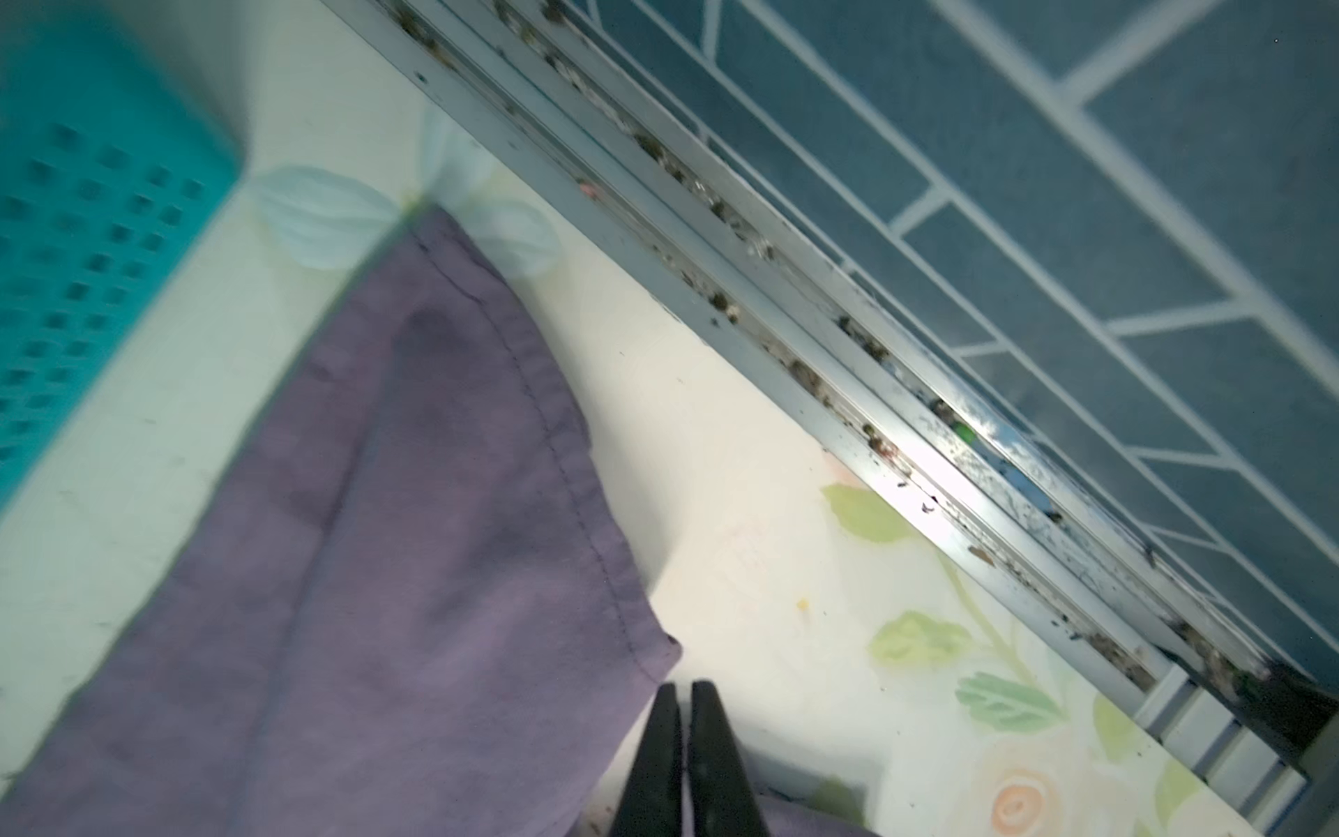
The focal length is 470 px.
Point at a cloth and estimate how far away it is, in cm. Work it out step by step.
Position in the image: (392, 658)
Edge pixels: (205, 512), (598, 777)
Apparent size = √((598 - 205)² + (777 - 512)²) = 474 px
Physical size ≈ 17.1 cm
Depth = focal length × physical size / apparent size = 470 × 17.1 / 474 = 17.0 cm
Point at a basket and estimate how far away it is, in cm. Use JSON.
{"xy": [118, 176], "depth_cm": 13.6}
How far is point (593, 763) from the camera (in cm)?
16.2
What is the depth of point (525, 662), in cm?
16.6
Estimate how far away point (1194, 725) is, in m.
0.22
